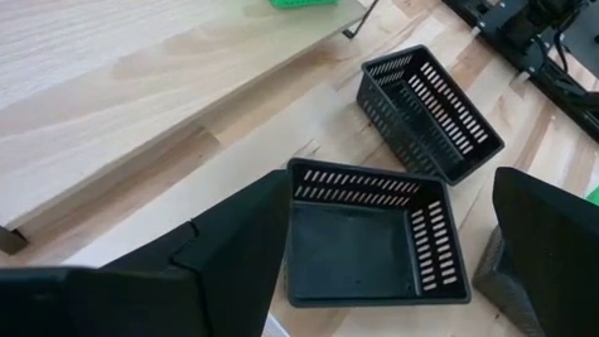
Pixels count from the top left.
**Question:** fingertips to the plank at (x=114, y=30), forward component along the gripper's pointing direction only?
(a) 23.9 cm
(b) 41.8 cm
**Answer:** (a)

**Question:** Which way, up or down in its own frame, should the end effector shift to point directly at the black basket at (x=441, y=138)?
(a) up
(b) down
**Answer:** (b)

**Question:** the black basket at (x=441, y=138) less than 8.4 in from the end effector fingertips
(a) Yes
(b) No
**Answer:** (b)

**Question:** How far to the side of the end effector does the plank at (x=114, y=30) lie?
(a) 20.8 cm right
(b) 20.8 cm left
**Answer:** (b)

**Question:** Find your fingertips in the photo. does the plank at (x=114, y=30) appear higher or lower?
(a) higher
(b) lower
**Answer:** (a)

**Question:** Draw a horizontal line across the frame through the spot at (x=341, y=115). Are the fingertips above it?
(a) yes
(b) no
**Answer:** (b)

